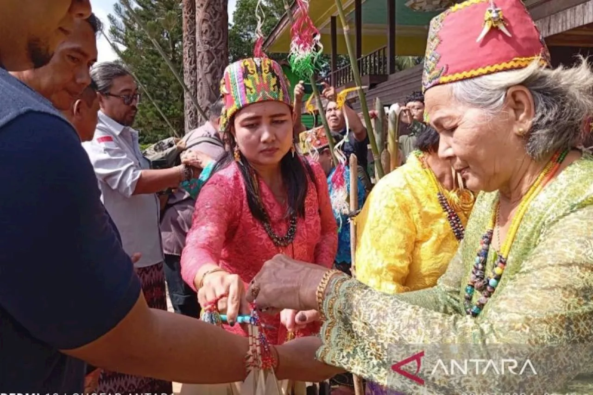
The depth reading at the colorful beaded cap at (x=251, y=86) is 220 cm.
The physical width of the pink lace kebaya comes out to 42 cm.
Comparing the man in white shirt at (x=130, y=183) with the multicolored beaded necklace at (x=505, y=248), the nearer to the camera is the multicolored beaded necklace.
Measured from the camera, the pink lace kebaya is 217 cm away.
